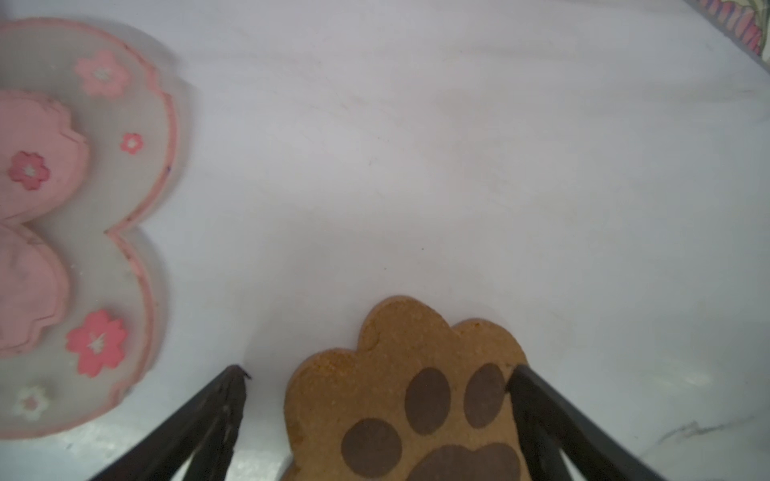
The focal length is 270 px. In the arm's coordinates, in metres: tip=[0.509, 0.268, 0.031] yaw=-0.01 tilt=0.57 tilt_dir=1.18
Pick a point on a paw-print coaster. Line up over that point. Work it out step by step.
Paw-print coaster: at (400, 400)
Spot straight below the gripper: (366, 367)
Error right in the image ~ 0.014 m
Error up in the image ~ -0.013 m
Image right, in the arm's axes = (cos(yaw), sin(yaw)) = (cos(-0.01), sin(-0.01)) = (1.000, -0.010)
Image up, in the arm's axes = (-sin(yaw), cos(yaw)) = (0.010, 1.000)
Move = error right * image right + error up * image up = 0.014 * (1.000, -0.010) + (-0.013) * (0.010, 1.000) = (0.014, -0.013) m
New position = tip + move = (0.509, 0.268) + (0.014, -0.013) = (0.523, 0.255) m
Distance to move = sqrt(0.014**2 + (-0.013)**2) = 0.019 m
Lined up before the move (within 0.02 m)? 0.019 < 0.02, so yes
